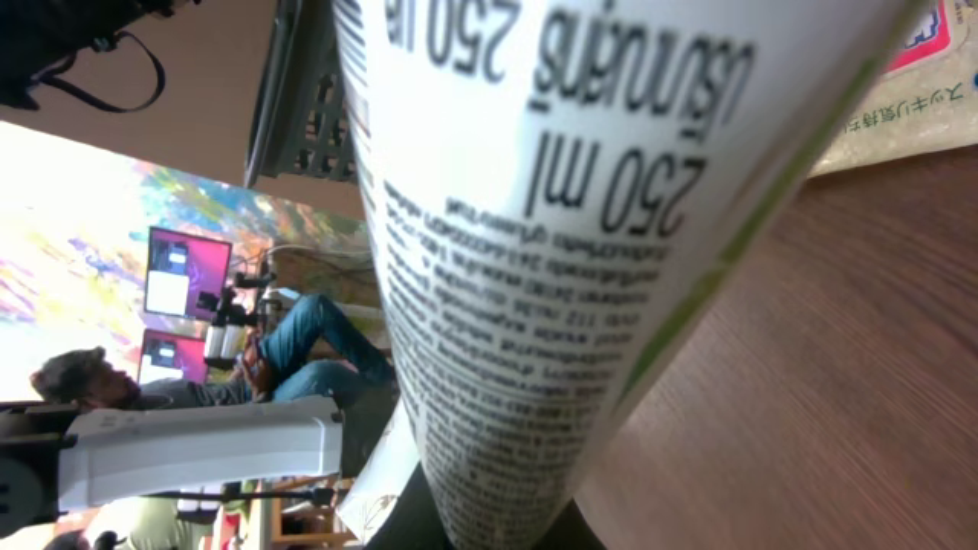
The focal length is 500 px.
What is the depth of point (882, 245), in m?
0.256
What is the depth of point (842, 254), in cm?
27.1
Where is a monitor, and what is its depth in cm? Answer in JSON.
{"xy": [188, 257], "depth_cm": 238.7}
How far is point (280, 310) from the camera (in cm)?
212.3
